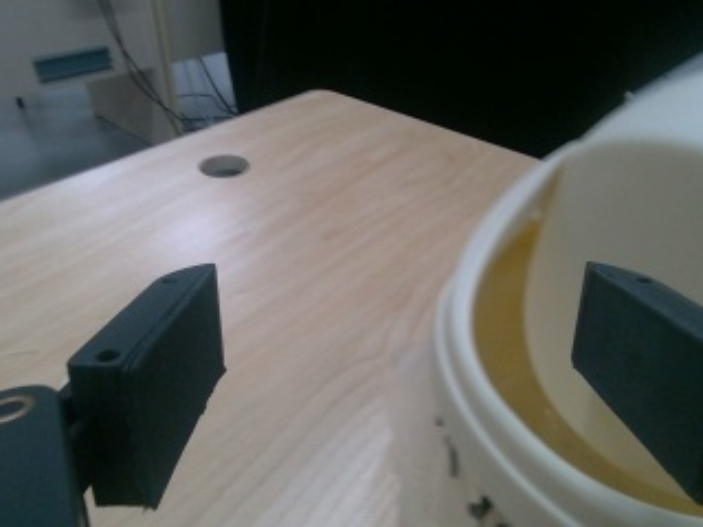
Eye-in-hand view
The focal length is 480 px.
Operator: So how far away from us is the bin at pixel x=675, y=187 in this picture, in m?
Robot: 0.110 m.
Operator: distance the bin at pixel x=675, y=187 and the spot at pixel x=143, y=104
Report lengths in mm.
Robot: 1833 mm.
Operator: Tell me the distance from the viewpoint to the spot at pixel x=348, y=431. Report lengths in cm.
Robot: 25.8 cm.
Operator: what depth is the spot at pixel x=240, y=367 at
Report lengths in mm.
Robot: 287 mm.
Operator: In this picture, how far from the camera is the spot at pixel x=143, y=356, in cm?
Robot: 6.8 cm.
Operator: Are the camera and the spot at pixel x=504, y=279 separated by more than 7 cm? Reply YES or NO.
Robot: YES.
